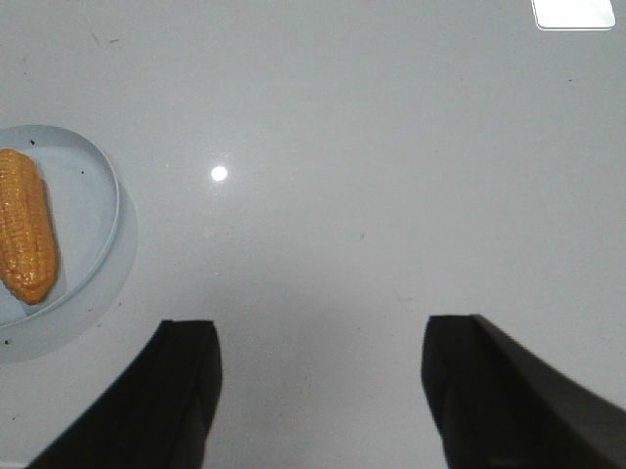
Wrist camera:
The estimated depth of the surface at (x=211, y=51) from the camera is 486 mm.
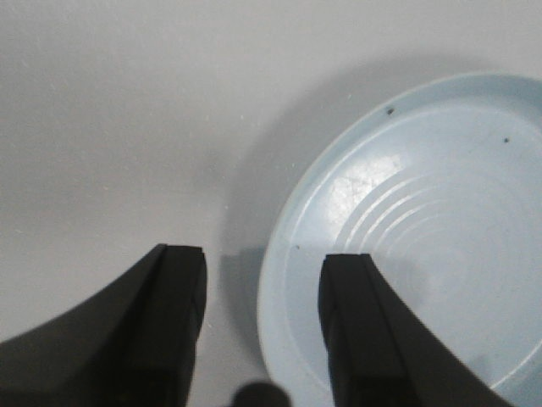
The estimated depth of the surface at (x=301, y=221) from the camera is 179 mm.
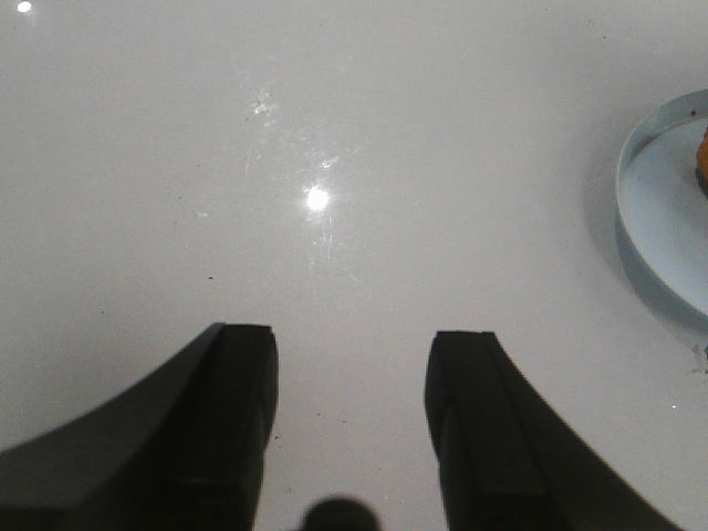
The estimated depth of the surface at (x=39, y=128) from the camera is 429 mm.
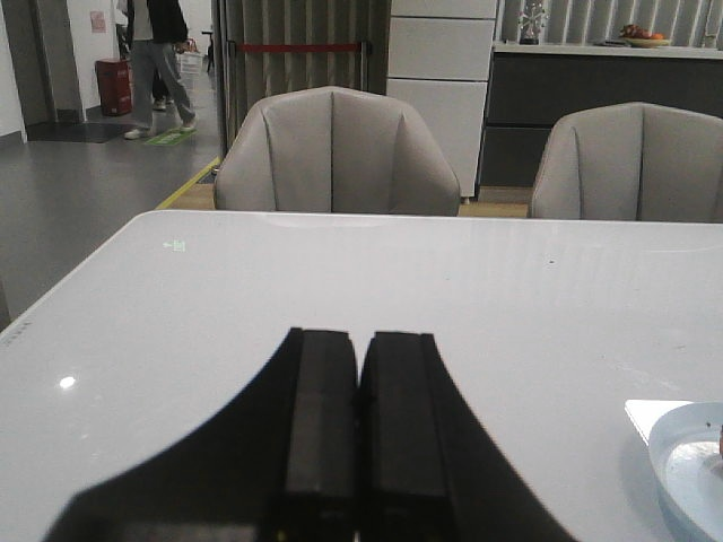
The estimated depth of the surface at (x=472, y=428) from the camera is 86 mm.
